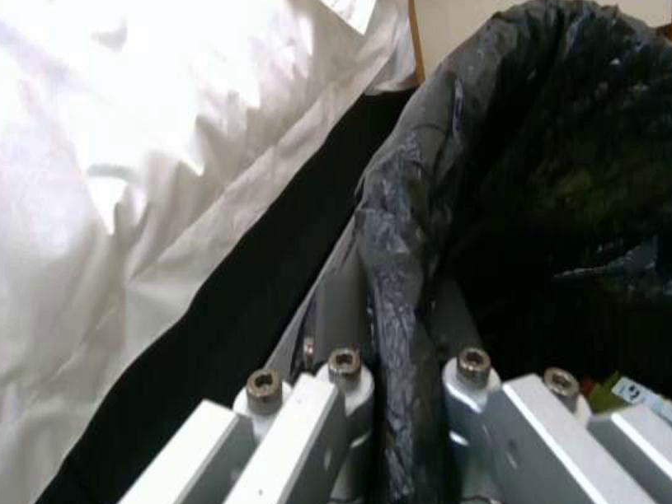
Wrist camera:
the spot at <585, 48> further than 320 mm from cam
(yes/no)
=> no
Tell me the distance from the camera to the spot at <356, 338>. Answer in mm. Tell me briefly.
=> Roughly 102 mm from the viewpoint.
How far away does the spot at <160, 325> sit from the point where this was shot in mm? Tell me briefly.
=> Around 307 mm.
